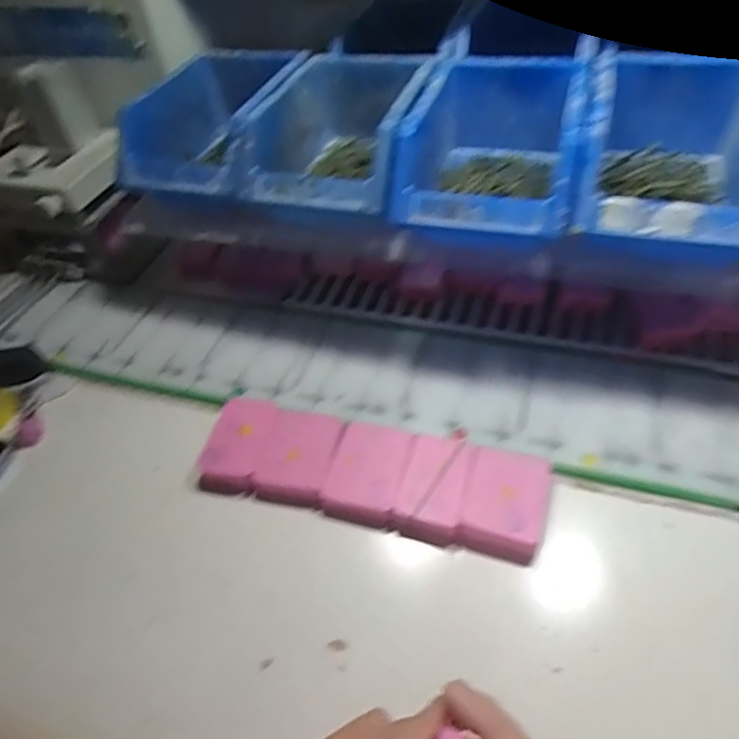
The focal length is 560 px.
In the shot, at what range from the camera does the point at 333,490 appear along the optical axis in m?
0.393

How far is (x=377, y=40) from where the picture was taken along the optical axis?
25.24 inches

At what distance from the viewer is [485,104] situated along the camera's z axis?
18.93 inches

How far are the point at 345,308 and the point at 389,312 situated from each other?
45mm

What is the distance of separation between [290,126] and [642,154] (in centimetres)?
28.9

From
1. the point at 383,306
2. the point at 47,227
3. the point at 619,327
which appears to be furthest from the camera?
the point at 47,227

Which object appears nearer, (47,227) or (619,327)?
(619,327)

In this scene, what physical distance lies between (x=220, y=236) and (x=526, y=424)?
0.956 feet

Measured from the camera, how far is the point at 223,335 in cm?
52.3

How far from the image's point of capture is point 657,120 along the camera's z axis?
0.455 meters

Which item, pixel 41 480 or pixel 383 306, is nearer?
pixel 41 480

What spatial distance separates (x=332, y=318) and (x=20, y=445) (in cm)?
28.7

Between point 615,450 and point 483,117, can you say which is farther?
point 483,117

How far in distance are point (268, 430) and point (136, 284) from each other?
0.880ft

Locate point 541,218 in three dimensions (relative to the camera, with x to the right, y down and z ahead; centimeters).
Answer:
(11.6, -10.2, 37.5)

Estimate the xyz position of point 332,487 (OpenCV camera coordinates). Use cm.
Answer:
(-2.6, 8.4, 39.5)

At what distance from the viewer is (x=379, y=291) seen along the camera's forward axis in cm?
55.7

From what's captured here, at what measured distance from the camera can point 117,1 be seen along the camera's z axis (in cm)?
51.6

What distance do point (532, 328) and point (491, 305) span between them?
45mm

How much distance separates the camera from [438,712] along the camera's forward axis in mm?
262

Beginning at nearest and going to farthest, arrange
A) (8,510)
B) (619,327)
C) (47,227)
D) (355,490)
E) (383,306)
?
(355,490)
(8,510)
(619,327)
(383,306)
(47,227)

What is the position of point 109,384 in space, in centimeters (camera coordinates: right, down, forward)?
(-23.0, 1.3, 49.1)

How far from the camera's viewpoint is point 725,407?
1.378ft
